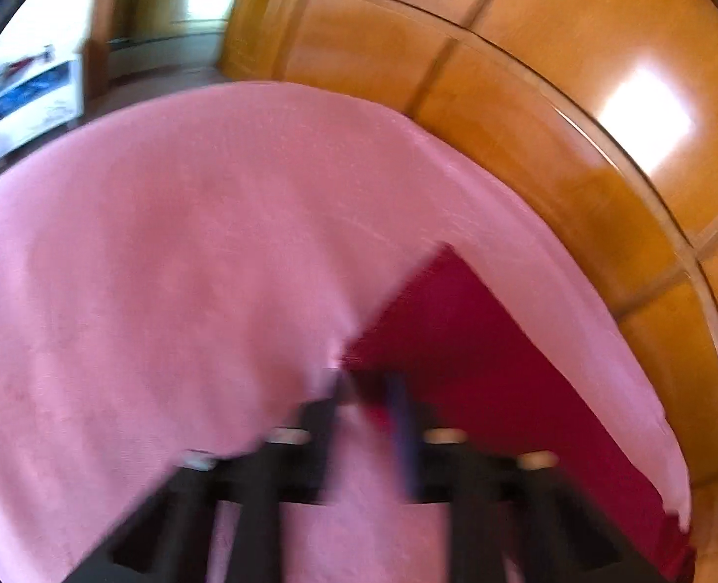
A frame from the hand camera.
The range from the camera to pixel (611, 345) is 21 centimeters.
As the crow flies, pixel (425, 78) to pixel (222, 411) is 43 centimeters.
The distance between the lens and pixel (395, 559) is 9 centimeters.
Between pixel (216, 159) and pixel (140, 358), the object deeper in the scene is pixel (216, 159).
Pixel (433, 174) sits 22 centimeters from the camera.
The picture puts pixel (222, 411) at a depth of 10 centimeters.
